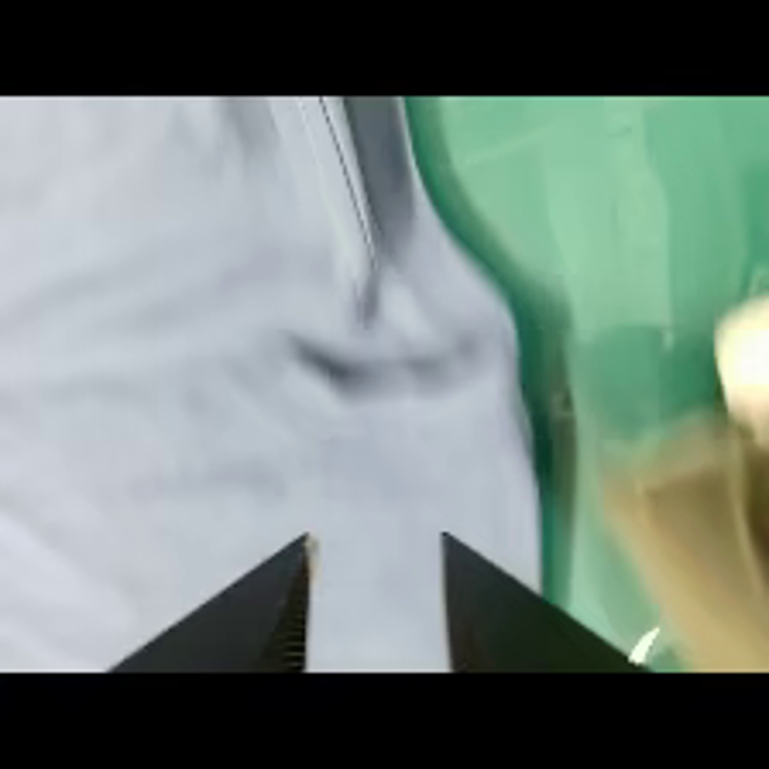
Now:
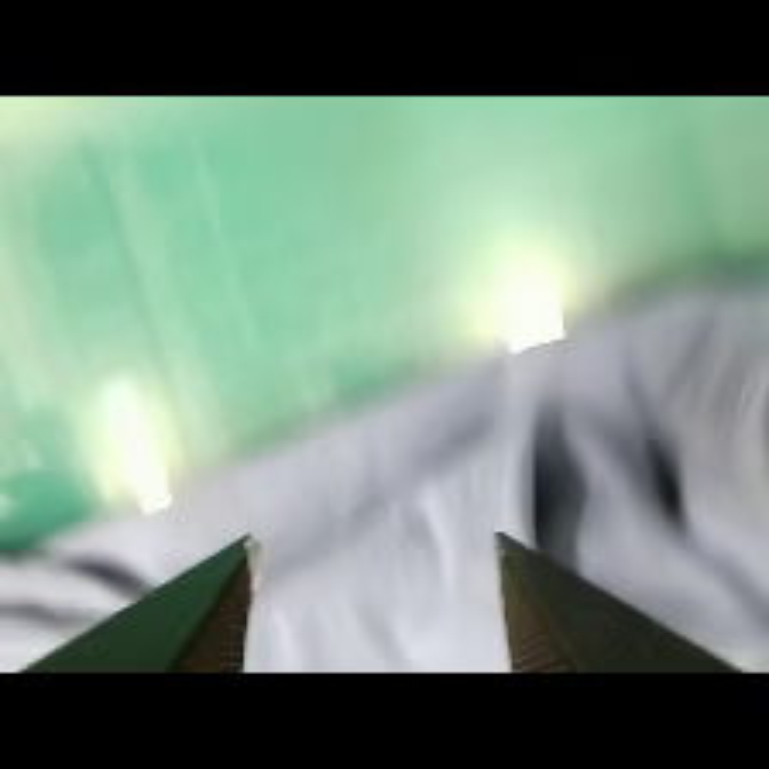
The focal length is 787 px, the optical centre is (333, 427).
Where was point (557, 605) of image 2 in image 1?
on the gripper
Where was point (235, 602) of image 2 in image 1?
on the gripper
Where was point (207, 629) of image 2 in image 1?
on the gripper
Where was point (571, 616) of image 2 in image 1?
on the gripper
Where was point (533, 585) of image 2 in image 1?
on the gripper
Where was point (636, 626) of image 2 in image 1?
on the gripper
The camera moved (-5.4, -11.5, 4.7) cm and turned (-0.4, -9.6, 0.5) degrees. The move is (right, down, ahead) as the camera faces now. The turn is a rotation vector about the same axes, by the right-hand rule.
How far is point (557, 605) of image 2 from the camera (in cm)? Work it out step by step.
In image 1: it moves with the camera, so can't triangulate
Estimated depth ≈ 12.7 cm
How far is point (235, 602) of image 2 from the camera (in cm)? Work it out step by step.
In image 1: it moves with the camera, so can't triangulate
Estimated depth ≈ 14.7 cm
